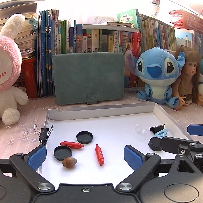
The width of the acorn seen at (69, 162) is 2 cm.
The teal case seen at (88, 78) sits 39 cm from the camera.
